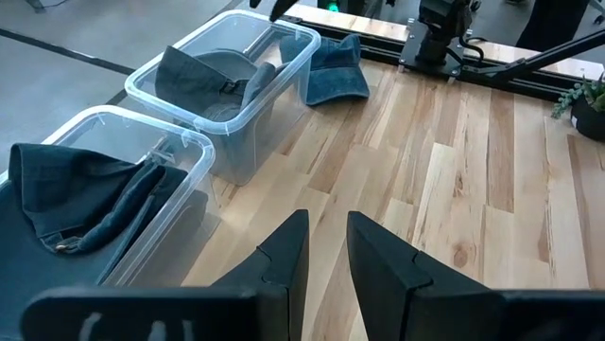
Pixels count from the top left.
Estimate the camera's range to the dark blue cap at (95,189). Use centimetres. Leave out the unit.
Answer: 35.8
What's the distance to pixel (323,273) from the camera position in centimetres? Leave out the unit.
Answer: 39.9
Between pixel (588,39) and pixel (541,238), which is nearer the lens?
Answer: pixel (541,238)
Say the depth of pixel (39,99). Use centimetres. Leave out the unit.
Answer: 187.4
between pixel (370,22) and pixel (68,275) which is further from camera
Answer: pixel (370,22)
Next, the distance between pixel (541,238) and the dark blue cap at (95,189). Use centimetres. Leave out the unit.
Answer: 59.2
How far is pixel (478,116) from me, looking through this camera in centimetres? Leave out the unit.
Answer: 58.7
Report the point-to-point distance between pixel (588,39) and pixel (370,22). Use centimetres. Leave out the unit.
Answer: 44.2
